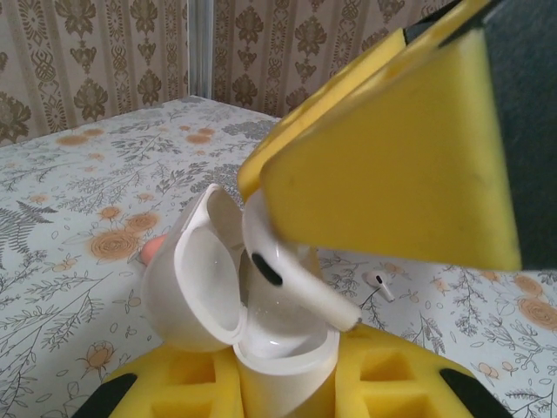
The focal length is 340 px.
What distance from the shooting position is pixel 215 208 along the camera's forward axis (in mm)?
91

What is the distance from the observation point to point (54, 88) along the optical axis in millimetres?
525

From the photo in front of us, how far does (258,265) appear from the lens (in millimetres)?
63

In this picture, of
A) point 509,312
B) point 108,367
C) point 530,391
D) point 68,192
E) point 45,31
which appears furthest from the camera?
point 45,31

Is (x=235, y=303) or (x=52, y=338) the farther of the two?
(x=52, y=338)

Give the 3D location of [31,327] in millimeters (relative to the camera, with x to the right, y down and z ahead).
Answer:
(-173, 82, 232)

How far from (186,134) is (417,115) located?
56.2 cm

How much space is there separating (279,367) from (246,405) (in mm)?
12

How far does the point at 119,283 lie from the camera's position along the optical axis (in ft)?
0.906

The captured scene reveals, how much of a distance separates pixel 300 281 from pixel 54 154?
50.1 cm

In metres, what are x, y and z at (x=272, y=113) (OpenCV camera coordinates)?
(-0.020, -0.223, 0.790)

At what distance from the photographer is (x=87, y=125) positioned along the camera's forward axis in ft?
1.799

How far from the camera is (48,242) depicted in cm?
30.6

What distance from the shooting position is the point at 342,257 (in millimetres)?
344

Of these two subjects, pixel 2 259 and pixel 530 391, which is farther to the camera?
pixel 2 259

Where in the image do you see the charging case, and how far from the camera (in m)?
(278, 357), 0.065 m

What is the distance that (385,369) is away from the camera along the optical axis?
0.226ft

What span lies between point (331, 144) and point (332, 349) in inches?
1.48
